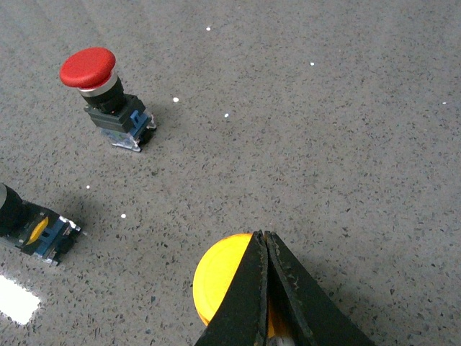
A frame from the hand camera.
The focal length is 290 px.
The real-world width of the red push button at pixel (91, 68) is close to 3.6cm.
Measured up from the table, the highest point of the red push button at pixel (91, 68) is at 7.4cm.
